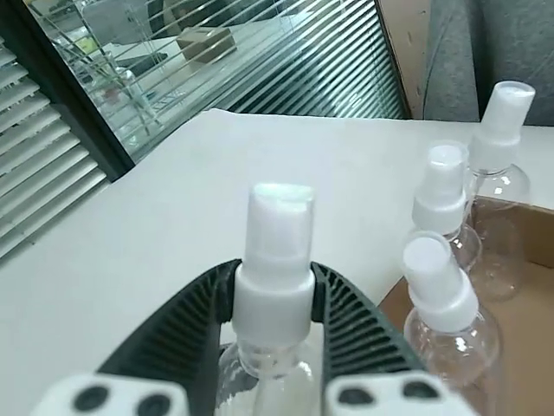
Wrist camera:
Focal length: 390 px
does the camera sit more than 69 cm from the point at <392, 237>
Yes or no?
No.

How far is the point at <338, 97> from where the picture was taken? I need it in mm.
Approximately 1089 mm.

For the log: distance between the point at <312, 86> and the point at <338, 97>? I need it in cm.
Approximately 11.3 cm.

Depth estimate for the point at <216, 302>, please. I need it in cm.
Approximately 11.3 cm.

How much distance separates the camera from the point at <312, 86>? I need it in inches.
Approximately 39.8 in.

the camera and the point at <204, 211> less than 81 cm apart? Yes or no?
Yes.

